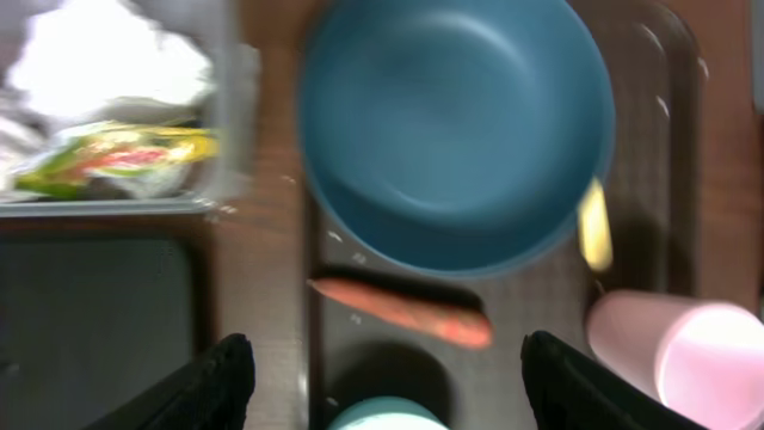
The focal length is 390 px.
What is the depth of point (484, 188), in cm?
29.0
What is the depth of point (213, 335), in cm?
27.7
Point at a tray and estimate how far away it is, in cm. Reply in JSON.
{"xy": [370, 358], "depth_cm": 28.5}
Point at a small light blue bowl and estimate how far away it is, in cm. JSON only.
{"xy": [380, 412], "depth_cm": 24.6}
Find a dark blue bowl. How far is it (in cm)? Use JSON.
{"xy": [457, 111], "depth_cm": 28.8}
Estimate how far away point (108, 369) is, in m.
0.266
